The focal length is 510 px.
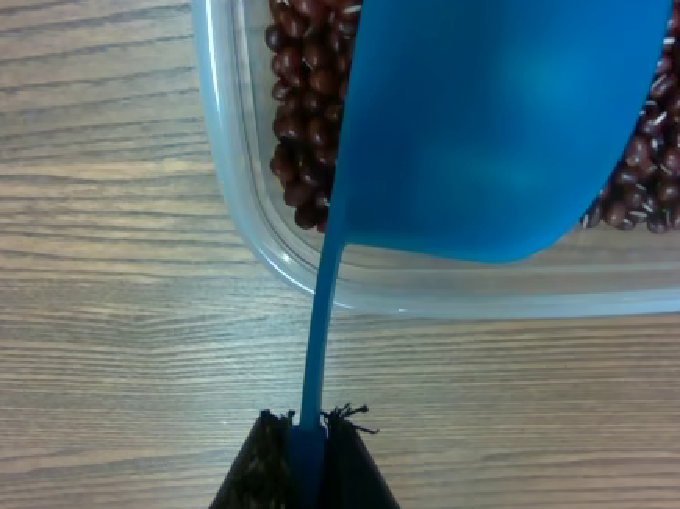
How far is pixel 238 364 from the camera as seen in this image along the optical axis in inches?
9.43

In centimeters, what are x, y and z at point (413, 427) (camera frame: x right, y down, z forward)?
(3.7, 8.8, 25.9)

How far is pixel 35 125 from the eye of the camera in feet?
0.60

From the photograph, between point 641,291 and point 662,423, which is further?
point 662,423

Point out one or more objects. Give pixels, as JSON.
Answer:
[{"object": "blue scoop", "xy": [497, 121]}]

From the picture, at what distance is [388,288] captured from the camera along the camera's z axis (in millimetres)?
218

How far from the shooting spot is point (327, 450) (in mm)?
77

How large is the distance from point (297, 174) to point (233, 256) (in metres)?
0.05

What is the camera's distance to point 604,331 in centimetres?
22.9

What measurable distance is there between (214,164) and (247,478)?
0.14 m

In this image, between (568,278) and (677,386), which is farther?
(677,386)

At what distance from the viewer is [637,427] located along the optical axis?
25.8cm

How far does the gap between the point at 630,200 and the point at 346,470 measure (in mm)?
152

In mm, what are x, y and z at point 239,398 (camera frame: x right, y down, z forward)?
(-50, 72, 251)

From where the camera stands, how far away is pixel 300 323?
22.7 centimetres

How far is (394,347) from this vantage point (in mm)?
233

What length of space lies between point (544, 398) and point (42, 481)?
282 millimetres

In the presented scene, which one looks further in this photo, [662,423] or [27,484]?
[27,484]
